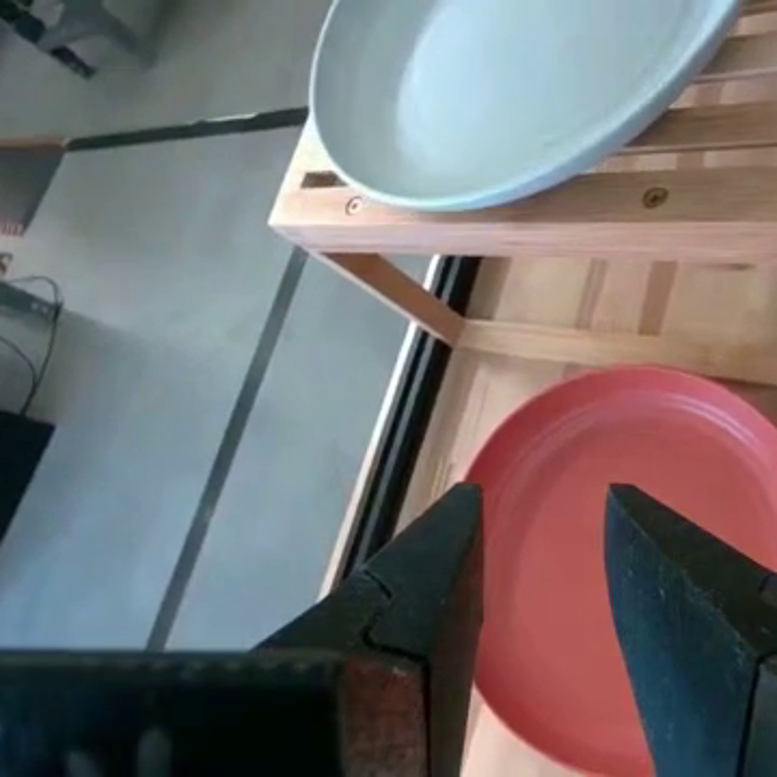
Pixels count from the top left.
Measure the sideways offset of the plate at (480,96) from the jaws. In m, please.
That's 0.014 m to the left.
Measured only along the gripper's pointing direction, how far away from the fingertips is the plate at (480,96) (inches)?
Around 8.7 in forward.
